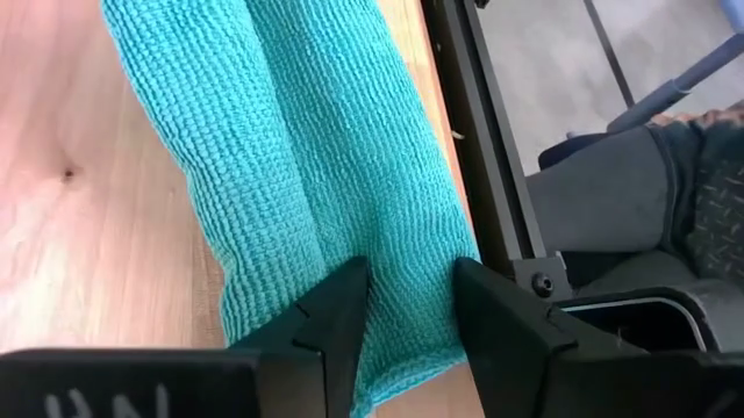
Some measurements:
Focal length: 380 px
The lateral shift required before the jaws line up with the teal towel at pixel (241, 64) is 1.9 inches left.
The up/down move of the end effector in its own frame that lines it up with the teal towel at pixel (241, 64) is 2.3 inches up.
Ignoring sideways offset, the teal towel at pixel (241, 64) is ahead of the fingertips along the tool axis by 0.6 inches.
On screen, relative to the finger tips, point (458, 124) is higher.
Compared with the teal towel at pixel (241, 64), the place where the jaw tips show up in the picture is lower.
